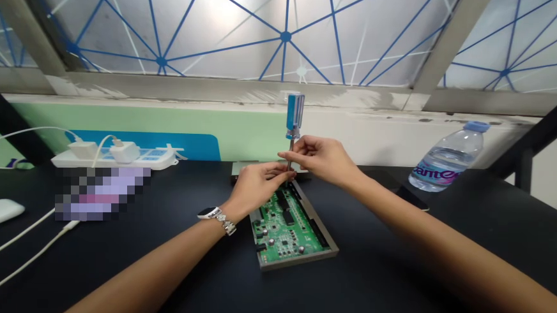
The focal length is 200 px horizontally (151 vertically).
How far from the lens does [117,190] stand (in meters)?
0.39

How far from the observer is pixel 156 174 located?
0.46m

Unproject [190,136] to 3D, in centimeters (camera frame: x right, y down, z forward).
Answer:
(-21.0, -6.4, 47.6)

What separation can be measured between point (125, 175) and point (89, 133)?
7.81 inches

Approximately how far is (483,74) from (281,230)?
70.1 cm

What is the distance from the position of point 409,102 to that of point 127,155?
668 millimetres

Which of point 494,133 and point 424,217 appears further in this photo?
point 494,133

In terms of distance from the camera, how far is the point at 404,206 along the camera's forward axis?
250 millimetres

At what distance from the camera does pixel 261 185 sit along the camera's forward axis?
0.31 metres

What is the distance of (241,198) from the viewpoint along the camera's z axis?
0.947 feet

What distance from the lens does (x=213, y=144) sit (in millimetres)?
493

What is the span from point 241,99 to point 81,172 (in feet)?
1.17

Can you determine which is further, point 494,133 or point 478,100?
point 478,100

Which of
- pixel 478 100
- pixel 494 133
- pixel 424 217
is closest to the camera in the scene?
pixel 424 217

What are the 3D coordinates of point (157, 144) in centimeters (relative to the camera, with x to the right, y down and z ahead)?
(-29.7, -4.1, 49.0)

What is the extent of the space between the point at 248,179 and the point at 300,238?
0.454 feet

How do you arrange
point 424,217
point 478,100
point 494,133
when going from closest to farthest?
1. point 424,217
2. point 494,133
3. point 478,100

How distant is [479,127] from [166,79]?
63.0cm

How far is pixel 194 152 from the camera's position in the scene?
510mm

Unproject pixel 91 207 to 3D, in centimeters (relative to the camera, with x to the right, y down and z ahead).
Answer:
(-32.6, 11.6, 35.0)

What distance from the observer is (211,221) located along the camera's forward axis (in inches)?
9.99

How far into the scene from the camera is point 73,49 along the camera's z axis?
40.1cm

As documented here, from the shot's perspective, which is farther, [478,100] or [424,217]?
[478,100]
